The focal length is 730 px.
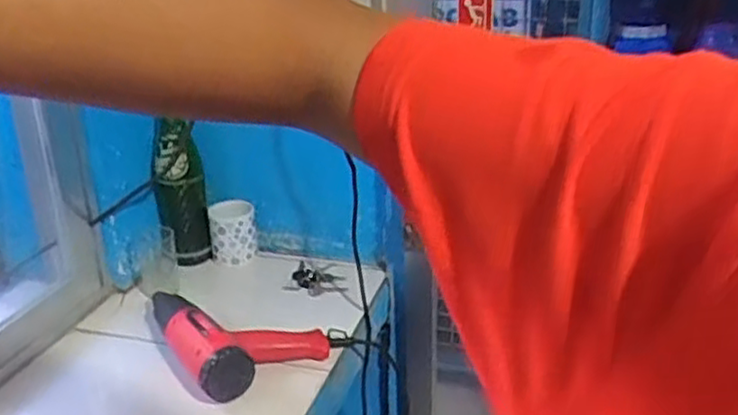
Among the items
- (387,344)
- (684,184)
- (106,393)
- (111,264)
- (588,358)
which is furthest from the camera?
(387,344)

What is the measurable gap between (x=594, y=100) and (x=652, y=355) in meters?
0.089

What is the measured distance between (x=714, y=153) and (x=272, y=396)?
0.816 m

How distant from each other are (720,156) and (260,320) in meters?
1.130

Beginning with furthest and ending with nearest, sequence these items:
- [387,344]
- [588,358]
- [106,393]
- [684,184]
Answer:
1. [387,344]
2. [106,393]
3. [588,358]
4. [684,184]

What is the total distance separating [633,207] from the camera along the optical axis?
0.243 meters

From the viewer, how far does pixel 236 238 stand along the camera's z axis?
1.336m

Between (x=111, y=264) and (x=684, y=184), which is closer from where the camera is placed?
(x=684, y=184)

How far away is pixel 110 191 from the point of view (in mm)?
1195

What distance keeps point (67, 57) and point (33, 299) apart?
1159mm

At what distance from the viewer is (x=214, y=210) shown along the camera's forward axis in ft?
4.542

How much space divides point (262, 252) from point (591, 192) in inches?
47.84

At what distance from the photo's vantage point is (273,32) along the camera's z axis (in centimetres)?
28.3

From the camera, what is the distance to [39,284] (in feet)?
4.129

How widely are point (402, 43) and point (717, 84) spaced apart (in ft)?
0.348

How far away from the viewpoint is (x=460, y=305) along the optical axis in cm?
29.1

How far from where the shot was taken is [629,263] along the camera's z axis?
0.816 ft

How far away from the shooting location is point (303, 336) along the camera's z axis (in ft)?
3.440

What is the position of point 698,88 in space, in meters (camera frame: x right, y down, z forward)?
(0.109, -0.039, 0.239)

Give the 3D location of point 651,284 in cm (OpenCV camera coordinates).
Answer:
(9.5, 2.6, 24.4)

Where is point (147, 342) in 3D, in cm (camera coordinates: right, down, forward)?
(-33.1, 20.2, 108.5)

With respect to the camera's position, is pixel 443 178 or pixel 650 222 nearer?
pixel 650 222
